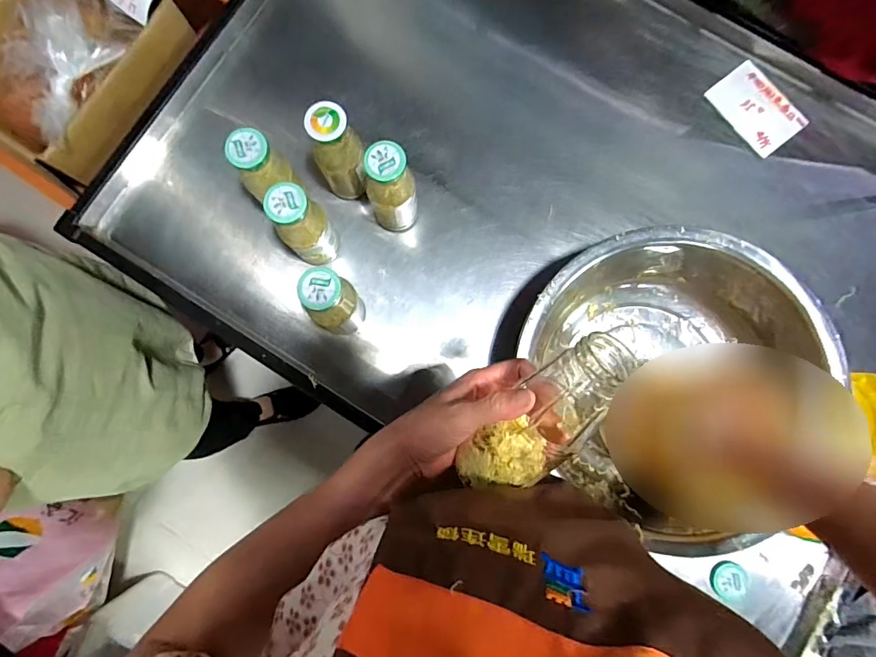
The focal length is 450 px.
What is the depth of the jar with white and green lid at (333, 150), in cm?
62.2
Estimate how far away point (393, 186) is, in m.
0.582
